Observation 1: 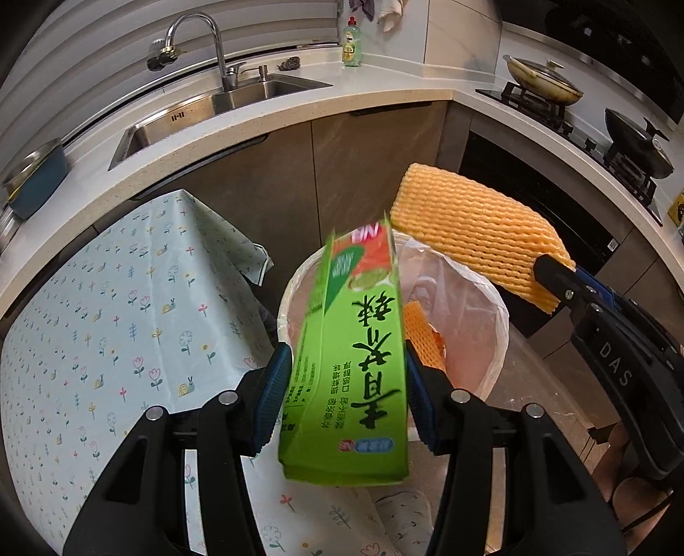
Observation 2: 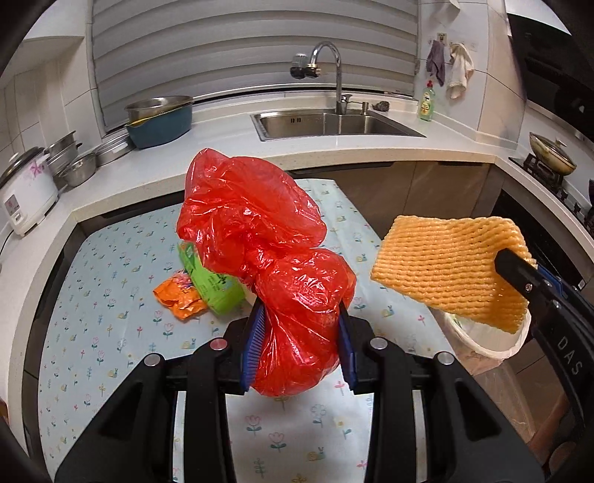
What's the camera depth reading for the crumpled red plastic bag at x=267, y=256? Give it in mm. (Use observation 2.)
111 millimetres
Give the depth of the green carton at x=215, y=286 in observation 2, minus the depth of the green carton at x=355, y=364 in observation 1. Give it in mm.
158 millimetres
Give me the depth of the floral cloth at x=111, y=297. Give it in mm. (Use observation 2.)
286 millimetres
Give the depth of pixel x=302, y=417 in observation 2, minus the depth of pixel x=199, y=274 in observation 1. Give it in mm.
-88 millimetres
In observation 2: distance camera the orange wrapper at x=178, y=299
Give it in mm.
261 millimetres
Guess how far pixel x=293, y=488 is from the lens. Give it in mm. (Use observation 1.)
150 millimetres
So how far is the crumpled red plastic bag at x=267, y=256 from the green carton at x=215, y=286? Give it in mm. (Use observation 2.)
175 millimetres
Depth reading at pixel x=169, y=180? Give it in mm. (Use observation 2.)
442 millimetres
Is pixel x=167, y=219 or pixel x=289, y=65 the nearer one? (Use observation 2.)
pixel x=167, y=219
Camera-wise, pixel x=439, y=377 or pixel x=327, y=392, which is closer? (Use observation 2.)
pixel x=439, y=377
